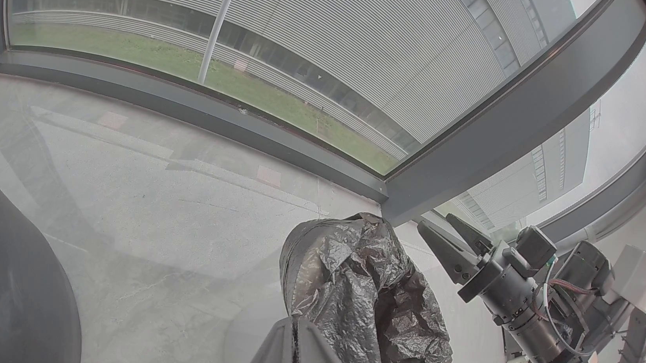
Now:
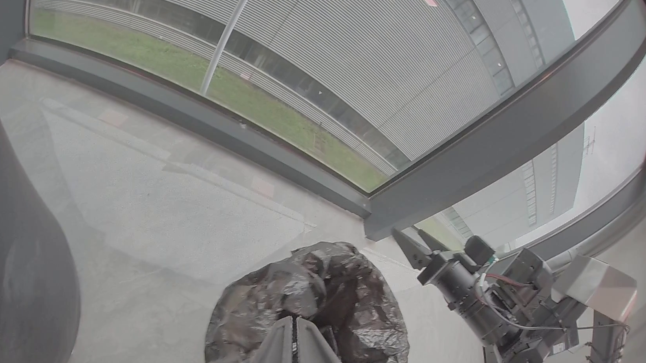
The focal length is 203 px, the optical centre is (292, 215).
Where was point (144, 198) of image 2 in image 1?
[139, 201]
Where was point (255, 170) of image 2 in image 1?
[261, 159]
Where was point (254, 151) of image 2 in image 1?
[258, 138]
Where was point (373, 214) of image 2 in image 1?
[390, 198]
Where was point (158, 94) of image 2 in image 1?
[147, 85]
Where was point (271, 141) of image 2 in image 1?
[275, 125]
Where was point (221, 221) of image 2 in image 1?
[227, 219]
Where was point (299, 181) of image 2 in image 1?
[309, 168]
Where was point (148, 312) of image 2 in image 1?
[154, 328]
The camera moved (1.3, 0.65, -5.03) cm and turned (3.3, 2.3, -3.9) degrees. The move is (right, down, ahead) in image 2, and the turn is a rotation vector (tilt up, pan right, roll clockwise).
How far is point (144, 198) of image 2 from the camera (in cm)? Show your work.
Same point in image 1: (139, 201)
Lens distortion: too large to triangulate
Estimated depth ≈ 34.0 cm
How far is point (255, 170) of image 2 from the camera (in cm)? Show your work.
Same point in image 1: (261, 159)
Lens distortion: small
Corrected for the turn = (261, 159) rotated by (-3.3, -2.3, 3.9) degrees = (257, 169)
Shift in x = 257 - 255 = 2 px, too small to triangulate
Estimated depth ≈ 52.8 cm
